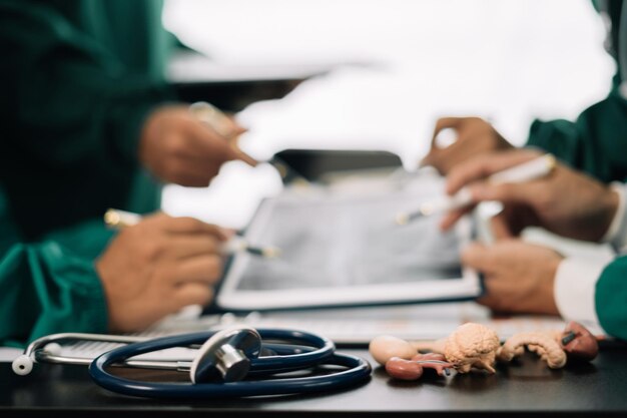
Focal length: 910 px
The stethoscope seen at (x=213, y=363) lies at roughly 30.0 inches from the camera.
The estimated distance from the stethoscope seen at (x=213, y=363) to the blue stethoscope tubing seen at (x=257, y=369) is 2.0 inches.
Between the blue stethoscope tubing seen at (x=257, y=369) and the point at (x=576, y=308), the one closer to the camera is the blue stethoscope tubing seen at (x=257, y=369).
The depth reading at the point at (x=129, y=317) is 41.8 inches.
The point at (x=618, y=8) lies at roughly 44.7 inches from the camera.
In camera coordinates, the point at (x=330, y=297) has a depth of 43.6 inches.
